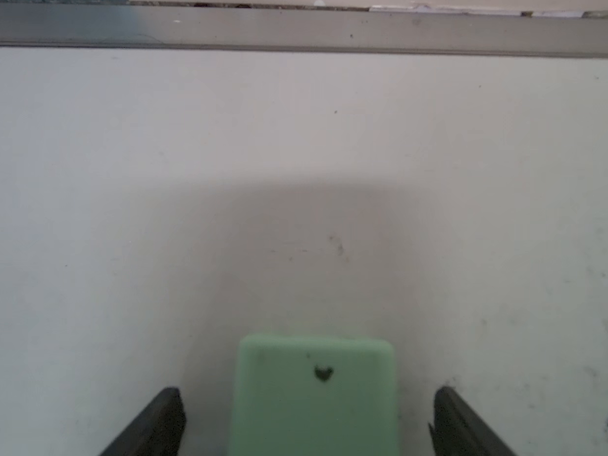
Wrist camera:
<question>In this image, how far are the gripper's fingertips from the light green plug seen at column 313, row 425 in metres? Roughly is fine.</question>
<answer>roughly 0.02 m</answer>
